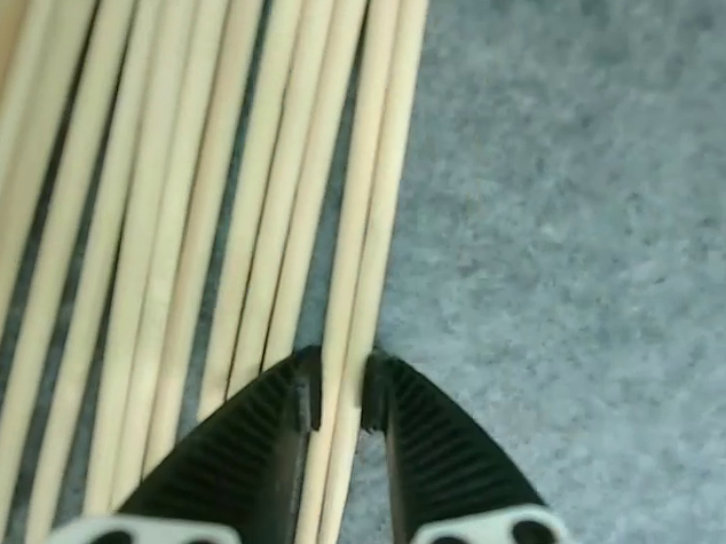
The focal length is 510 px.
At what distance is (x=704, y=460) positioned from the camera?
0.456 feet

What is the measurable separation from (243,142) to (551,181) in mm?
71

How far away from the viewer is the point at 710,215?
0.395 ft

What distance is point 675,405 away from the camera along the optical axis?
0.13 meters

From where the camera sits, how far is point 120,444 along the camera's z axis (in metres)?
0.12

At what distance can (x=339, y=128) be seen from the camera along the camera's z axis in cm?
12.0

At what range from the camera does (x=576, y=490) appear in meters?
0.14

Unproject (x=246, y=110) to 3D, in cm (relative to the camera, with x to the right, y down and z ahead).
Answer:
(-2.6, -3.5, 11.5)

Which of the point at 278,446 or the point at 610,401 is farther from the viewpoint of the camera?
the point at 610,401

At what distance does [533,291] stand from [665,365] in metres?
0.04

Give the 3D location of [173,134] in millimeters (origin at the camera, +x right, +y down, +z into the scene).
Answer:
(-40, -29, 112)

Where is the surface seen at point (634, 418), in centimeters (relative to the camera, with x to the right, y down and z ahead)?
(7.2, 3.9, 13.5)

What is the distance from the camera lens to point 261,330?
12.1 centimetres

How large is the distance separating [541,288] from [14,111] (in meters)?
0.12

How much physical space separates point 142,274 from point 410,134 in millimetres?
68

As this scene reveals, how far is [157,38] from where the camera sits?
11.2cm

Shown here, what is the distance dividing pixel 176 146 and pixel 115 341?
0.05 metres

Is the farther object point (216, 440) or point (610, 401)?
point (610, 401)

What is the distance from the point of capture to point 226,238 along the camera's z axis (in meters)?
0.12

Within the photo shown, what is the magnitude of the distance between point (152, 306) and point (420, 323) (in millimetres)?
63
